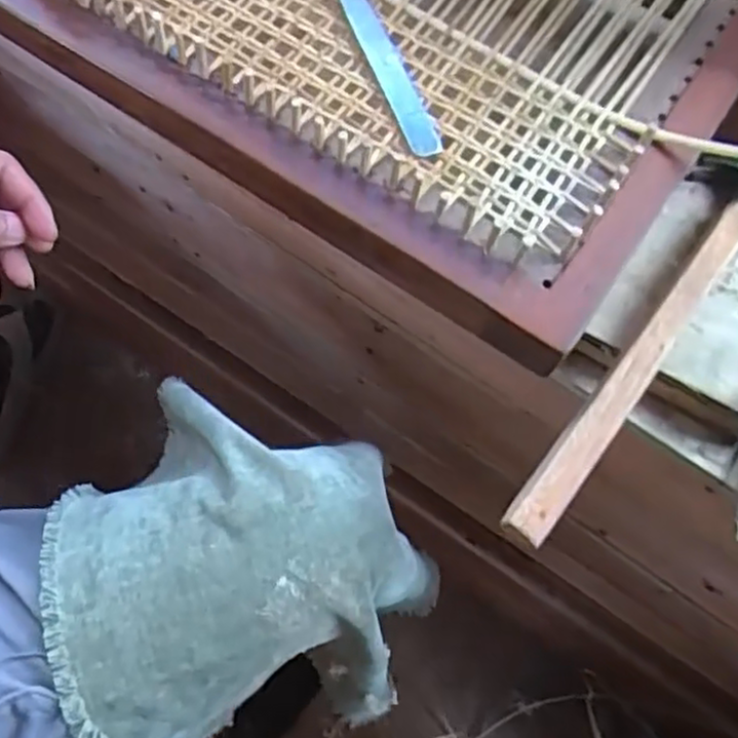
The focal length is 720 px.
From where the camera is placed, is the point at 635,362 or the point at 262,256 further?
the point at 262,256

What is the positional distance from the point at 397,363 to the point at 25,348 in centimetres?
55.4

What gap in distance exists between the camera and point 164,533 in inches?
13.90

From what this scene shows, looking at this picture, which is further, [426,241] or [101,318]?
[101,318]

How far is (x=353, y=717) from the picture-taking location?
550 mm

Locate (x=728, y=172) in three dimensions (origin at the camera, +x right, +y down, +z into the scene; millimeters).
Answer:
(212, -118, 452)

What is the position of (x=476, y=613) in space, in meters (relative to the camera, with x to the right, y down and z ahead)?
(0.116, 0.272, 0.822)

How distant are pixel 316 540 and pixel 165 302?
44.6cm

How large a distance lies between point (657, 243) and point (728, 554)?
0.20 m

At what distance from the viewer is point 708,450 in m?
0.41

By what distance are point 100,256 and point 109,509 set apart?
0.44 meters

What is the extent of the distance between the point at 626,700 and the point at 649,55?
0.61 metres

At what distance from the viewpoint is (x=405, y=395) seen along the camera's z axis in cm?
57.7

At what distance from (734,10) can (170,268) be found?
0.46m

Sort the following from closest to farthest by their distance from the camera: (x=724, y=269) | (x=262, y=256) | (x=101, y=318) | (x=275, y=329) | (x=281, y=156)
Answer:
1. (x=281, y=156)
2. (x=724, y=269)
3. (x=262, y=256)
4. (x=275, y=329)
5. (x=101, y=318)

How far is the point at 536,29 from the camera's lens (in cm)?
42.3

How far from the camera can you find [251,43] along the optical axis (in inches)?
15.75

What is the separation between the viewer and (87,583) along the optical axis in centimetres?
34.1

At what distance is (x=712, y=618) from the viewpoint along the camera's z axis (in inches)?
22.14

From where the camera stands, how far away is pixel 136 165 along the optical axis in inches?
20.20

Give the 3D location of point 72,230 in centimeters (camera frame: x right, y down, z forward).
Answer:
(-31.2, -14.6, 72.7)

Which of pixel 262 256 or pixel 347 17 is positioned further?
pixel 262 256

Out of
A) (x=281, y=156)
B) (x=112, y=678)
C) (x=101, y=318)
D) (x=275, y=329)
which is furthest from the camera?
(x=101, y=318)
